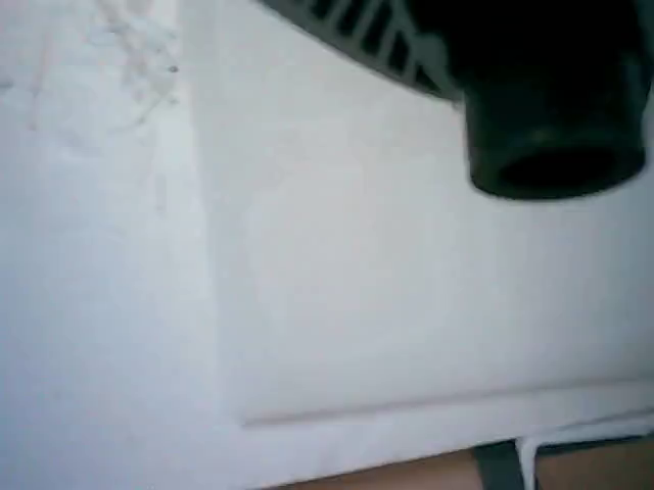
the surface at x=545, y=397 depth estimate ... 27.3 cm
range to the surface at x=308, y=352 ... 31.5 cm
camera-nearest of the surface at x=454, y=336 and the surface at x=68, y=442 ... the surface at x=454, y=336
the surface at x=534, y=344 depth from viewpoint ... 27.8 cm
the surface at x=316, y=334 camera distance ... 31.3 cm
